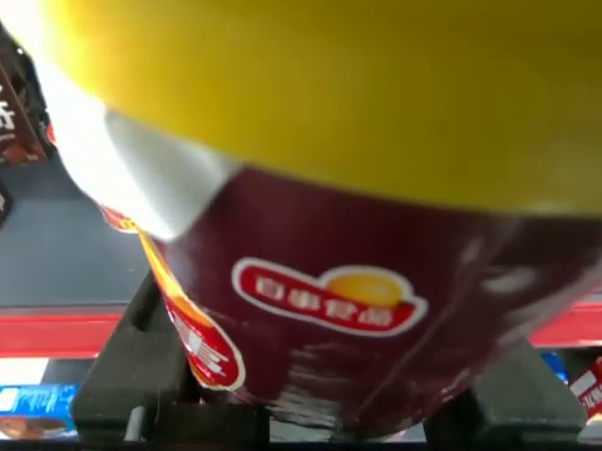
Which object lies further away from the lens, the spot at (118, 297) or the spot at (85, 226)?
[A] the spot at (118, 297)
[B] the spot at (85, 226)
[B]
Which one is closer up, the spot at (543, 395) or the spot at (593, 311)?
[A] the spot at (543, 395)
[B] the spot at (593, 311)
[A]
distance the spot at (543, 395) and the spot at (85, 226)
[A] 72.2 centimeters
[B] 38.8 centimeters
[B]
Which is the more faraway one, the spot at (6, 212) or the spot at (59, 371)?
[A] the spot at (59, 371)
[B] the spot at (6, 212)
[A]
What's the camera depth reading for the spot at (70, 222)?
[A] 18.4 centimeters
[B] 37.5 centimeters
[B]
